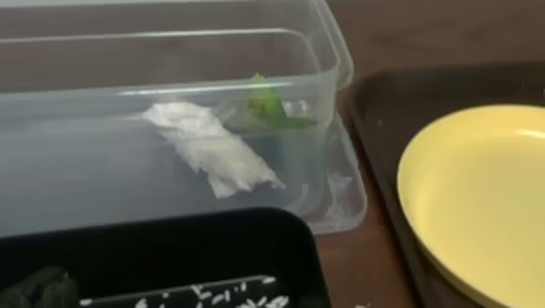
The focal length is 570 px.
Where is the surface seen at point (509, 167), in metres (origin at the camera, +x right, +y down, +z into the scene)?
(0.158, 0.009, 0.367)

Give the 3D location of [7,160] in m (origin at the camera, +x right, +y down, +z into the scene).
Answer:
(-0.133, 0.002, 0.305)

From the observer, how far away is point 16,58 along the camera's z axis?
38.1cm

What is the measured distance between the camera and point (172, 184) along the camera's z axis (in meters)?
0.305

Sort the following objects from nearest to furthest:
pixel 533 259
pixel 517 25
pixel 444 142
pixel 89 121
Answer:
1. pixel 89 121
2. pixel 533 259
3. pixel 444 142
4. pixel 517 25

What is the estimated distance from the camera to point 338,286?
30.3 centimetres

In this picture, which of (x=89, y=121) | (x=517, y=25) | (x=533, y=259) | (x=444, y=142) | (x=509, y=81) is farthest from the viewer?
(x=517, y=25)

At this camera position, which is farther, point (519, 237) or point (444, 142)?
point (444, 142)

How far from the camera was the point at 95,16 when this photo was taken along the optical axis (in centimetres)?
37.1

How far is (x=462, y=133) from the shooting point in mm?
386

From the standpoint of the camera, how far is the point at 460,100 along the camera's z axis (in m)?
0.434

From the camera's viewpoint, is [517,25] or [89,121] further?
[517,25]

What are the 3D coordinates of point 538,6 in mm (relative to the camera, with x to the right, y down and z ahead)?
(295, -162, 588)

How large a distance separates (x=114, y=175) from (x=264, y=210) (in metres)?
0.082

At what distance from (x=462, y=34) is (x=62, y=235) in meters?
0.412

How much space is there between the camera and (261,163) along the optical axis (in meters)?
0.313

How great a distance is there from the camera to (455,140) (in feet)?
1.256

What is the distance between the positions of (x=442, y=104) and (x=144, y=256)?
0.255 meters

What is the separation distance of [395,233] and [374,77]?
0.150 m

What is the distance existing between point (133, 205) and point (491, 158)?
232 millimetres

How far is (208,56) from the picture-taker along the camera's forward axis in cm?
38.9

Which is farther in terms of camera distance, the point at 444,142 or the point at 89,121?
the point at 444,142

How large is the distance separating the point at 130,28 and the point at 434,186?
222 mm
